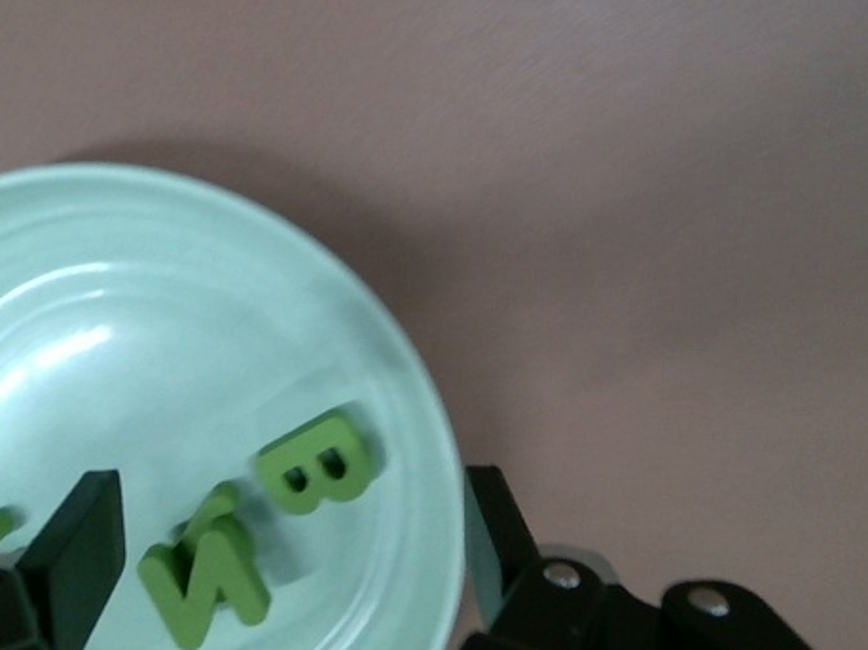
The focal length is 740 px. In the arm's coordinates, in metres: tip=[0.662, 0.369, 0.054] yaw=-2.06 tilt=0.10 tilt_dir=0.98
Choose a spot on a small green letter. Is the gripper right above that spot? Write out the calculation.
Small green letter: pixel (321, 461)
Going straight down, the gripper lands at: (320, 415)
Gap right in the picture ≈ 0.000 m
Gap up in the picture ≈ -0.015 m
Picture right, in the arm's axes = (cos(yaw), sin(yaw)) = (cos(-2.06), sin(-2.06)) = (-0.470, -0.883)
Picture up, in the arm's axes = (-sin(yaw), cos(yaw)) = (0.883, -0.470)
Move = gap right * picture right + gap up * picture up = 0.000 * (-0.470, -0.883) + (-0.015) * (0.883, -0.470) = (-0.013, 0.007) m
Goal = tip + move = (0.662, 0.369) + (-0.013, 0.007) = (0.649, 0.376) m
Distance to move = sqrt((-0.013)^2 + 0.007^2) = 0.015 m
Lined up (within 0.02 m)? 0.015 < 0.02, so yes
